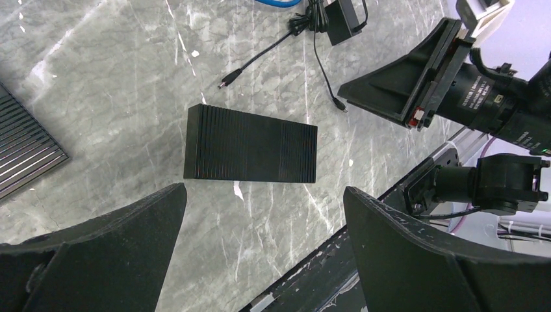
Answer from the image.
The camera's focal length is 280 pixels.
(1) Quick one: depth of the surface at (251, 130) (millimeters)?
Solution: 271 mm
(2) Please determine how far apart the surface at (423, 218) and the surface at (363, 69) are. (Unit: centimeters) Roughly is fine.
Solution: 25 cm
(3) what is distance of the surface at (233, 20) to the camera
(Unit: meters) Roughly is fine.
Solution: 0.29 m
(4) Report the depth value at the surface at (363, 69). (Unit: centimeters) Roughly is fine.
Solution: 42 cm
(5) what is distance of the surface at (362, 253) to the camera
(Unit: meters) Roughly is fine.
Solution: 0.12 m
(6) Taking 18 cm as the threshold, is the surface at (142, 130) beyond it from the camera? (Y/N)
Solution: Y
